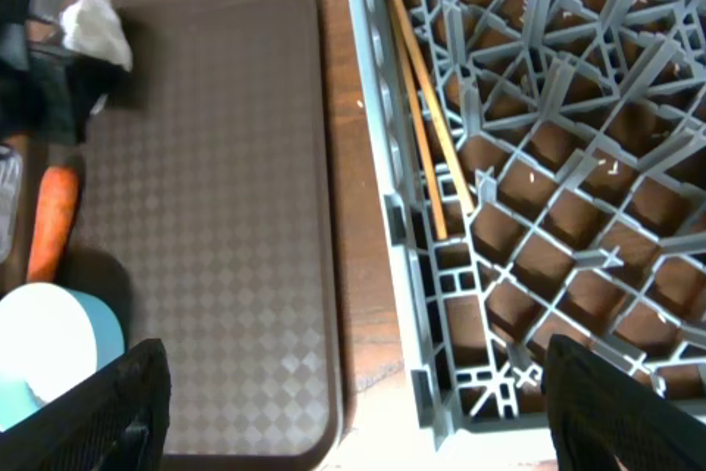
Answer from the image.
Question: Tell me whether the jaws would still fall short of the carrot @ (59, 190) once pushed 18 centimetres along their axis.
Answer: Yes

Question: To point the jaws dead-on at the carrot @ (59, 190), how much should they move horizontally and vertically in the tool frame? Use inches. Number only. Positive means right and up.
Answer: -10.6, -3.6

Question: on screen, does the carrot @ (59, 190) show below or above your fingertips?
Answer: Above

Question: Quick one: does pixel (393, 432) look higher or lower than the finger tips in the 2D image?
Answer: Lower

